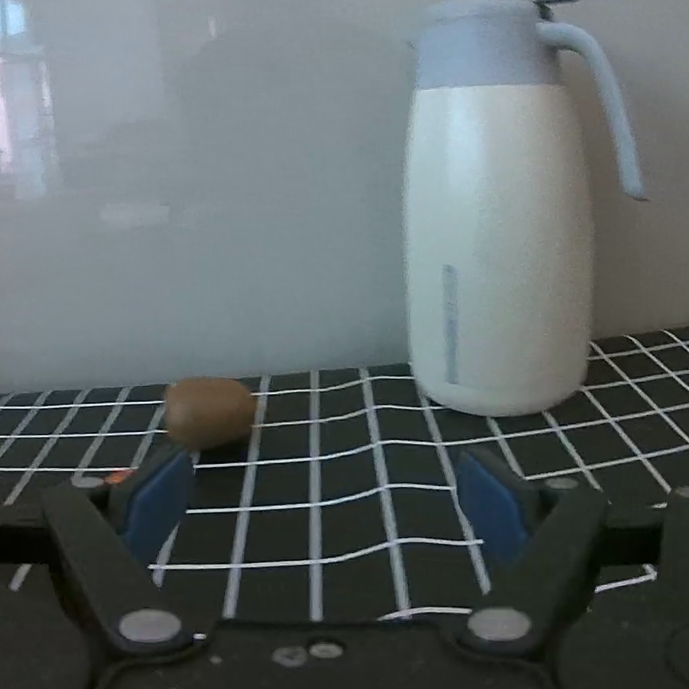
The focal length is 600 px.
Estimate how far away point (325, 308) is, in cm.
48.6
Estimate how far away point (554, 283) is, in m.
0.345
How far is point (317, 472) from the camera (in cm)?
34.0
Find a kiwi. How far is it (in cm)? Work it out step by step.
Position in the image: (212, 409)
Opposite edges: (164, 414), (255, 414)
Size in pixels = 255 - 164 = 91 px
Actual size: about 5.8 cm
Depth = focal length * actual size / size in pixels = 600 * 5.8 / 91 = 38.2 cm
